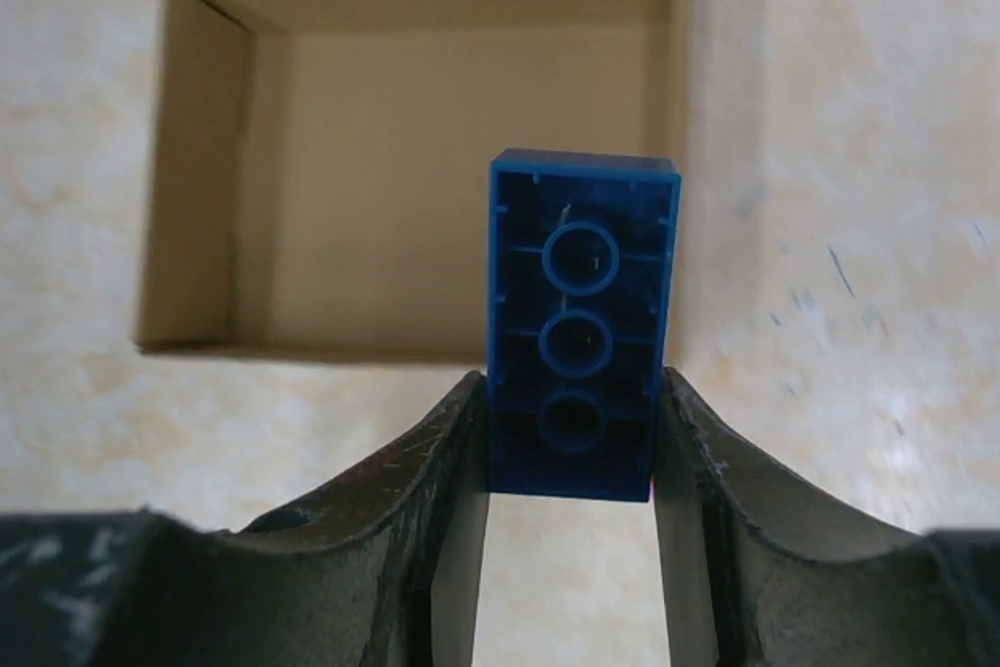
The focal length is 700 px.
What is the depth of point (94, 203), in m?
0.408
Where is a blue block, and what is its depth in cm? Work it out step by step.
Location: (581, 208)
Edges: (565, 495), (586, 155)
Size in pixels = sqrt((586 - 565)**2 + (495 - 155)**2) = 341 px
Actual size ~ 6.5 cm
Depth = focal length * actual size / size in pixels = 700 * 6.5 / 341 = 13.3 cm
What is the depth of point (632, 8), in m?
0.350
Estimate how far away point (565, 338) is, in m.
0.129
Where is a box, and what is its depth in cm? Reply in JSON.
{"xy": [405, 32], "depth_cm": 38.2}
